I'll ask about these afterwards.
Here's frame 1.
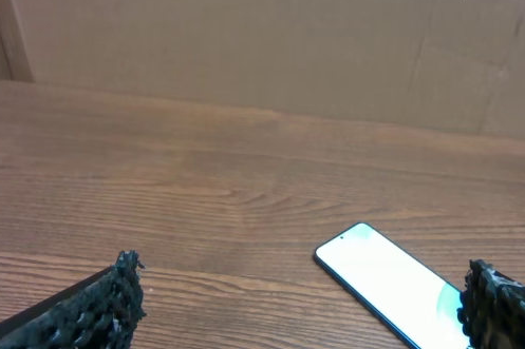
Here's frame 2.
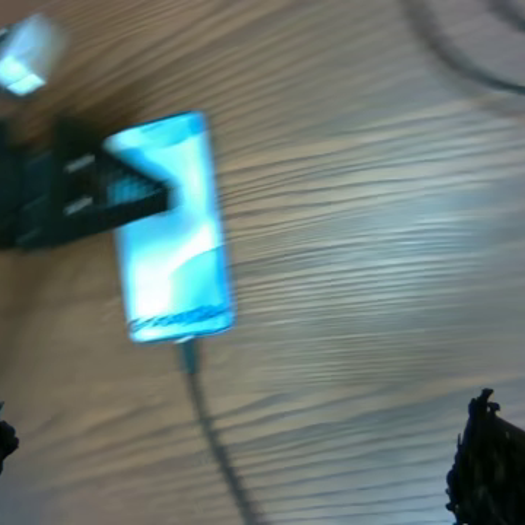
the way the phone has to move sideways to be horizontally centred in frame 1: left.
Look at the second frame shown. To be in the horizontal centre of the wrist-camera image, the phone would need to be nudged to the right.
